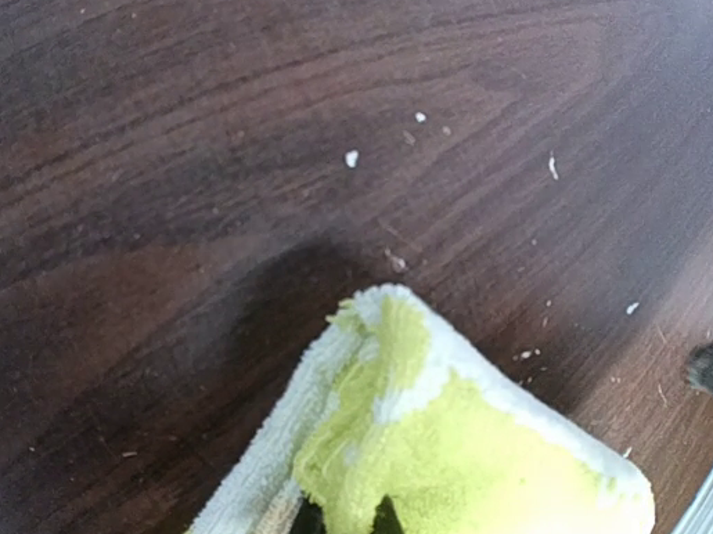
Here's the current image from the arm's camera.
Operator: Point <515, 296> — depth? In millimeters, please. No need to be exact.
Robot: 124 mm.
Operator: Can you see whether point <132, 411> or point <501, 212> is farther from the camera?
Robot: Point <501, 212>.
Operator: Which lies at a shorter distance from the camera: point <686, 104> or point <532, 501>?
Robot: Point <532, 501>.
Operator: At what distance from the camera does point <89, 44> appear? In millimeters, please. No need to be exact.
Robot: 73 mm.
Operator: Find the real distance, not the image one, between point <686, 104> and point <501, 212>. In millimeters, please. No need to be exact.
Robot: 146 mm.
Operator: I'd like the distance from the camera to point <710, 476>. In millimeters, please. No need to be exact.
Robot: 232 mm.
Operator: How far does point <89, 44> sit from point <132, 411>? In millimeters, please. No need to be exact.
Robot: 72 mm.
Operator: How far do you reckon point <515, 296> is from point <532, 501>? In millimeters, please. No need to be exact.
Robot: 55 mm.
